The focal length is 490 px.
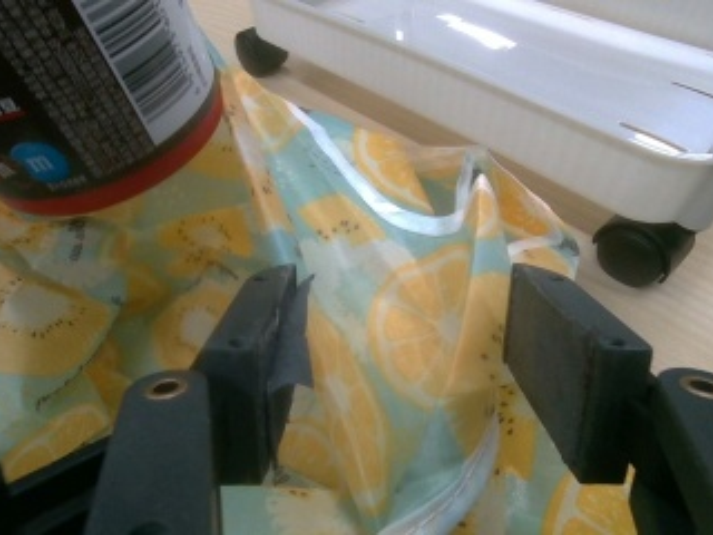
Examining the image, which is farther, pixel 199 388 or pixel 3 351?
pixel 3 351

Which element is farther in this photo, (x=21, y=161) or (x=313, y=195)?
(x=313, y=195)

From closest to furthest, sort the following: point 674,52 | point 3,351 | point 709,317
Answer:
point 3,351, point 709,317, point 674,52

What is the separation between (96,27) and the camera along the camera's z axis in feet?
0.322

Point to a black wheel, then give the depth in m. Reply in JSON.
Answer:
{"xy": [645, 253], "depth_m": 0.222}

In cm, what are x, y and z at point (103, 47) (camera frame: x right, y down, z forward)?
(-5.3, -4.6, 10.1)

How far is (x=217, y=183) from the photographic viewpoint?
0.147m

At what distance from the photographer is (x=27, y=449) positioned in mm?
130

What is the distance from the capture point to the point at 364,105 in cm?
35.4

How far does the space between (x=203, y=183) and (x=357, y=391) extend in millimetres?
81

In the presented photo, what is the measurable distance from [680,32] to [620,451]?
1.209ft

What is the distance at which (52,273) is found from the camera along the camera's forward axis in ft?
0.518

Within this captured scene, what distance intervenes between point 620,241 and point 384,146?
12.7 centimetres

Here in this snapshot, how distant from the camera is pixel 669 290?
0.776 feet

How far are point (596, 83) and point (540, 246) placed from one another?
0.604 feet

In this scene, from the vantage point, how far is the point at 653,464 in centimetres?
6.7

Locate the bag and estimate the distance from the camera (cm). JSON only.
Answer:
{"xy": [386, 235], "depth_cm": 15.4}

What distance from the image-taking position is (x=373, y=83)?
0.291 m

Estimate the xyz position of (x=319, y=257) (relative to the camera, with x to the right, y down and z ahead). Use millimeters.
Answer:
(-10, -3, 138)
